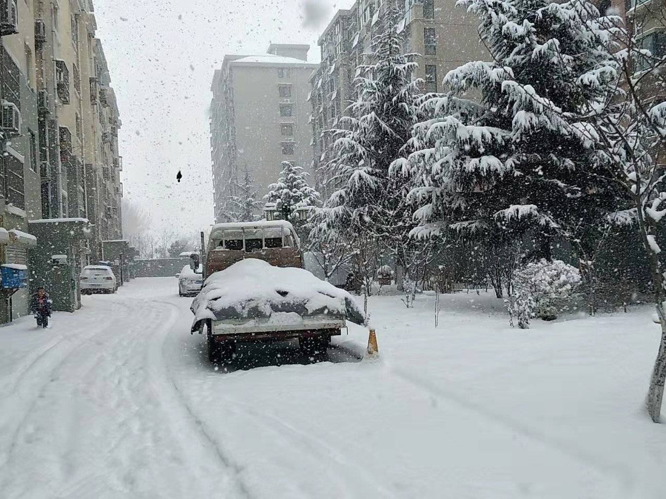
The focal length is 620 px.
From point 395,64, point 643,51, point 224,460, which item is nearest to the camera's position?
point 224,460

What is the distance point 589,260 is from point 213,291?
9867 millimetres

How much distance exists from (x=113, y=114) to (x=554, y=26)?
55099mm

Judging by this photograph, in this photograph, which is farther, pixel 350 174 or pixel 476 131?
pixel 350 174

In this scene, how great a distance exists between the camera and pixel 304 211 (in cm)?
2791

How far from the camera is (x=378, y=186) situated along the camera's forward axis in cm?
2376

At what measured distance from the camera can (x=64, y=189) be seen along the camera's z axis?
3081 cm

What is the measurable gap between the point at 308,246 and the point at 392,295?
7.26 m

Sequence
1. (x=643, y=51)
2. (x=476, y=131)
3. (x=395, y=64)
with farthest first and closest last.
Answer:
1. (x=395, y=64)
2. (x=476, y=131)
3. (x=643, y=51)

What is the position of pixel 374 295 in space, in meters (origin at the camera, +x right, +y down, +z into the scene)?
(1.56, 1.71, 22.95)

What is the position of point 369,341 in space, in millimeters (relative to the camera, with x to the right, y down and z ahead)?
(512, 1282, 8603)

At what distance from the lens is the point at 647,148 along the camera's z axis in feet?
22.8

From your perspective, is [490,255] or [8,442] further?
[490,255]

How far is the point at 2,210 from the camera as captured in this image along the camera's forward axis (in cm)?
1642

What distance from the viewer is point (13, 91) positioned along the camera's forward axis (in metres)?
18.2

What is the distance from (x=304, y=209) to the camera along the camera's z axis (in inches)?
1099

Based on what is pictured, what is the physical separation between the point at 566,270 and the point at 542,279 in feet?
1.75

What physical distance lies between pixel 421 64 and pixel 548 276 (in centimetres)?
2966

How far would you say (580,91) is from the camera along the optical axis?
213 inches

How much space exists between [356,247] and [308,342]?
11.4m

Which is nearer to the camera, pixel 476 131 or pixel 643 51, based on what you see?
pixel 643 51

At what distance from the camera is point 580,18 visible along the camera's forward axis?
5539mm

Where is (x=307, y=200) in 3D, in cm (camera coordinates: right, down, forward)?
(-149, -286, 3617)
